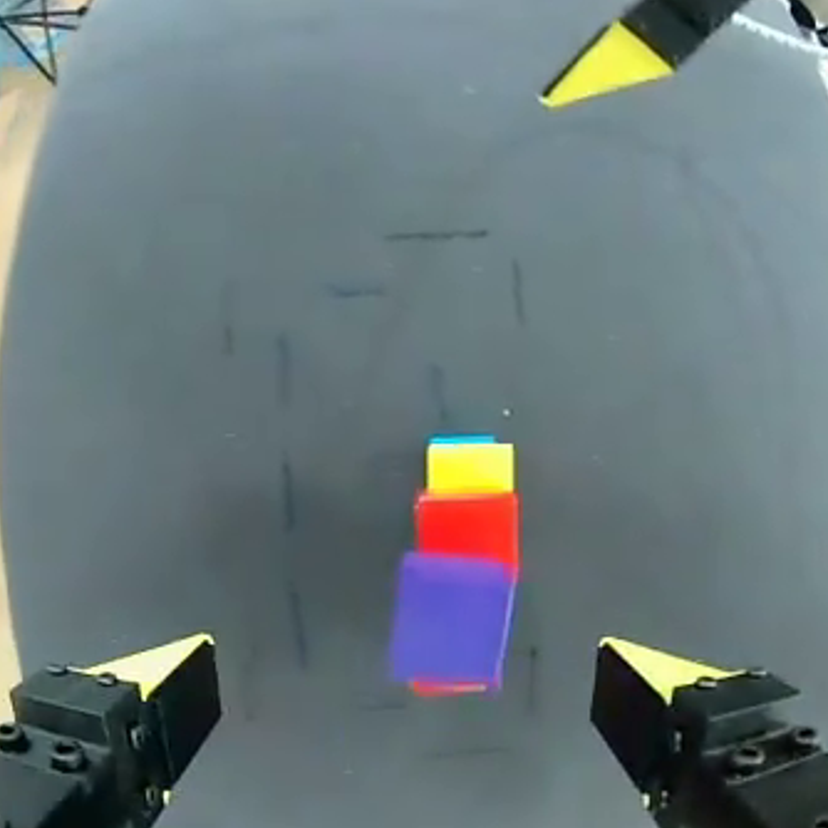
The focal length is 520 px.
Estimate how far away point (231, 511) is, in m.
0.278
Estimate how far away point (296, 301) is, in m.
0.278
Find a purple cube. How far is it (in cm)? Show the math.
Position in the image: (454, 603)
Endpoints: (396, 614), (509, 628)
Size in pixels = sqrt((509 - 396)^2 + (628 - 614)^2) = 114 px
Physical size: about 3.6 cm
Depth = focal length * physical size / size in pixels = 520 * 3.6 / 114 = 16.4 cm
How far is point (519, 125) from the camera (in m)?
0.277
